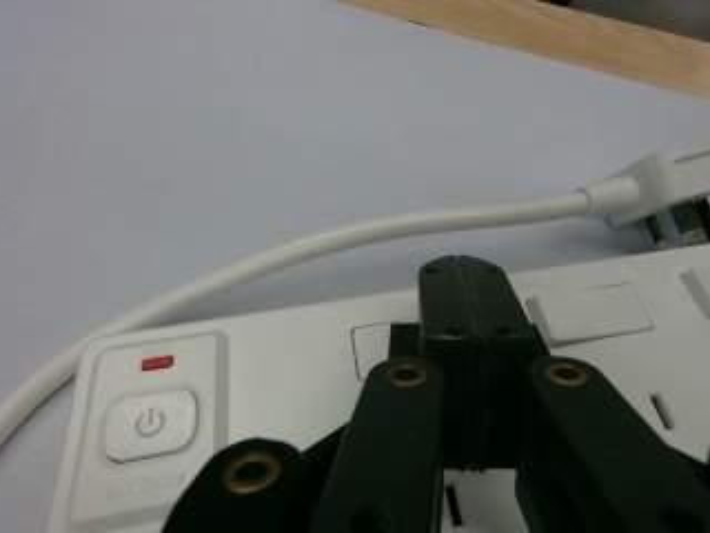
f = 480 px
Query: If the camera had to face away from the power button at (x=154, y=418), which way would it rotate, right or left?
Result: right
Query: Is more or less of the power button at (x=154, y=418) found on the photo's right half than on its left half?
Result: less
